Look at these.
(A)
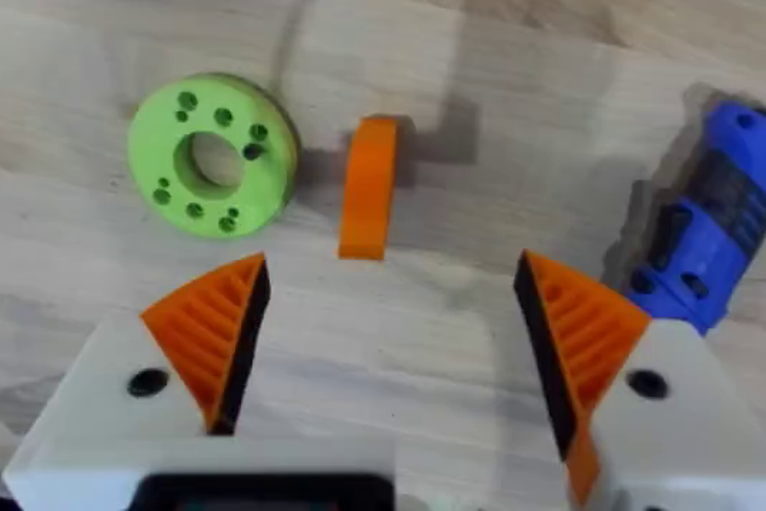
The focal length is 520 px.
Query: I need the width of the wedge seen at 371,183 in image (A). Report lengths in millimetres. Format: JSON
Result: {"result_mm": 21}
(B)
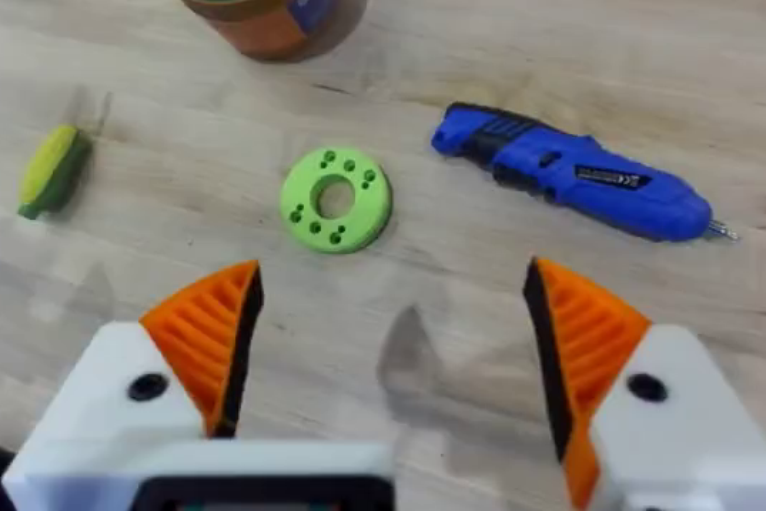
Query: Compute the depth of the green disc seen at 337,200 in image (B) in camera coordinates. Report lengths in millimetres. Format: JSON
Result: {"result_mm": 441}
